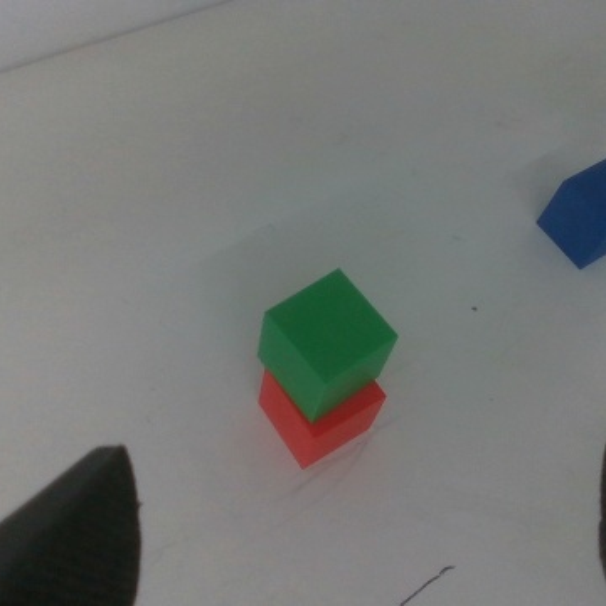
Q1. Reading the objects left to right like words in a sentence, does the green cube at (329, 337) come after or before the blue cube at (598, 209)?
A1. before

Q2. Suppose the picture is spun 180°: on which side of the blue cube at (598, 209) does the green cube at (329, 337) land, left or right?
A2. right

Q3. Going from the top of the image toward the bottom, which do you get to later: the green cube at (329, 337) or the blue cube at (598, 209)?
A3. the green cube

